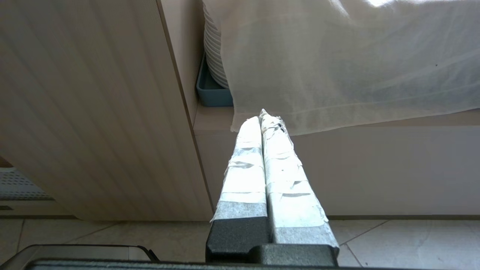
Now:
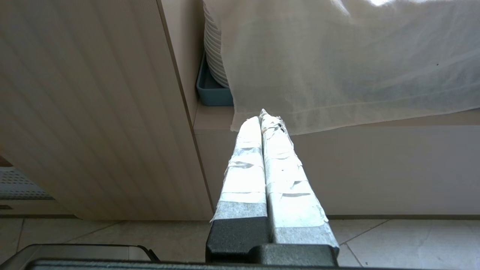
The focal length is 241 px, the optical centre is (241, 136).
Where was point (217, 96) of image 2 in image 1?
[217, 96]
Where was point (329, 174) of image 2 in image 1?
[328, 175]
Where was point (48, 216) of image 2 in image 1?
[49, 216]
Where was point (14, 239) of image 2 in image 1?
[15, 240]
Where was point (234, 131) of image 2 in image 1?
[234, 131]
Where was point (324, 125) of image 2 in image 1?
[323, 125]
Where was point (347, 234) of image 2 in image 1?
[346, 234]
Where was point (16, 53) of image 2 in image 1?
[17, 54]
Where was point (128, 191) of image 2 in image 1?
[128, 191]
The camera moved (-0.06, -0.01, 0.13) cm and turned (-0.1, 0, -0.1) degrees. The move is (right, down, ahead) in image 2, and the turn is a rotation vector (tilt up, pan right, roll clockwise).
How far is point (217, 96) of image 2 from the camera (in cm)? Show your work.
Same point in image 1: (217, 96)
Lens distortion: small
With the camera's turn undone = (217, 96) rotated by (0.1, 0, 0.1) degrees = (217, 96)
Parallax in x = 217 - 217 = 0 px, too small to triangulate
Depth ~ 45.6 cm
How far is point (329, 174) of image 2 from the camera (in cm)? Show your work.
Same point in image 1: (328, 175)
Lens distortion: small
With the camera's turn undone = (328, 175) rotated by (0.1, 0, 0.1) degrees = (328, 175)
Parallax in x = 328 - 329 = -1 px, too small to triangulate
Depth ~ 53.9 cm
